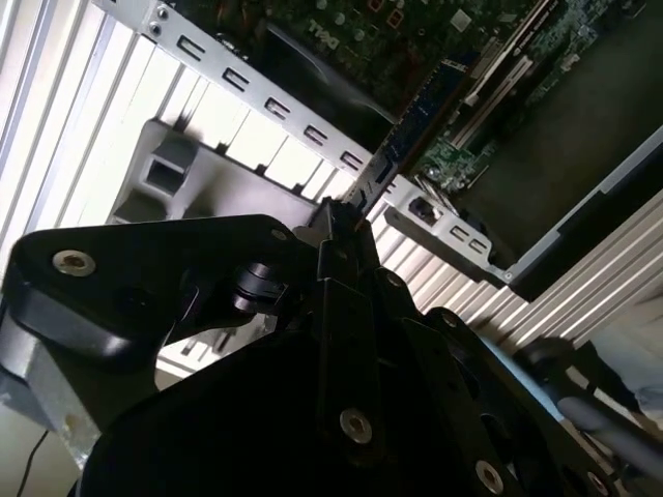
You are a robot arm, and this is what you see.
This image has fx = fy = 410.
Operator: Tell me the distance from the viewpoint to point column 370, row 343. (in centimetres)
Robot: 8.4 cm.
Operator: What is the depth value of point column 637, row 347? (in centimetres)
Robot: 79.6 cm.
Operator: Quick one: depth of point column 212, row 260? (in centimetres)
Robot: 9.0 cm.
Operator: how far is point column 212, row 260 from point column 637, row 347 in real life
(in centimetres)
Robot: 96.6 cm.
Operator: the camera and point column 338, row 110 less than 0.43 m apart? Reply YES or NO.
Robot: YES.
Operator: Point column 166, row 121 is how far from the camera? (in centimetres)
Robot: 35.6 cm.
